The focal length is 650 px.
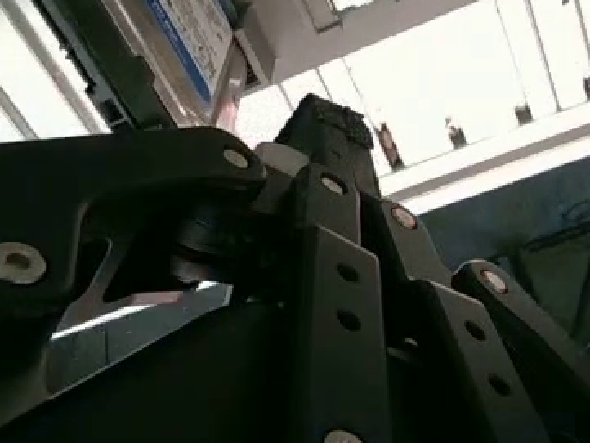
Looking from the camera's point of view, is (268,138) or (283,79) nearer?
(283,79)

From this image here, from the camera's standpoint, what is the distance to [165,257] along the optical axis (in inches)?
4.33

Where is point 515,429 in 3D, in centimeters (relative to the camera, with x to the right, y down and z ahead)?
(2.7, 2.6, 8.2)

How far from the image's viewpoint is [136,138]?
10.5 cm

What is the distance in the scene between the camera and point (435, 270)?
0.400 ft

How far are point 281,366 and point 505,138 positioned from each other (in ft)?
1.106

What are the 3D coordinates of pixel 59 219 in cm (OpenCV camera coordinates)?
(-3.0, 0.0, 8.3)

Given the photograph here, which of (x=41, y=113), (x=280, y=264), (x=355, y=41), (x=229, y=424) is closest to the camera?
(x=229, y=424)

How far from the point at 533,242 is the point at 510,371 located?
4.675 ft

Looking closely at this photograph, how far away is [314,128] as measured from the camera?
156 millimetres

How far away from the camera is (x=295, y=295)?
9.1 centimetres

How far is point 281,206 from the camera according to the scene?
0.393 feet

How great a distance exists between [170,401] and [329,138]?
9.0 cm

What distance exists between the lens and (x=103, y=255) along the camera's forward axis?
99 millimetres

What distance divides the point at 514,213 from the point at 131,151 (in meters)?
1.403

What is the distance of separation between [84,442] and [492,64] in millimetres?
343

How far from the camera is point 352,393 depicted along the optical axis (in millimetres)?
76

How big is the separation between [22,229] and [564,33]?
1.122 ft

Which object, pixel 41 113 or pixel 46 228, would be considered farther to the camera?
pixel 41 113

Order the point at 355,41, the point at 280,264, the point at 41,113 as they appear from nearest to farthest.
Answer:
1. the point at 280,264
2. the point at 355,41
3. the point at 41,113

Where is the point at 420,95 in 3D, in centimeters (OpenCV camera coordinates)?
(7.3, -7.3, 37.3)

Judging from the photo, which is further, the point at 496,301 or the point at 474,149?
the point at 474,149

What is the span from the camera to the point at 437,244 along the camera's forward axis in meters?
1.470
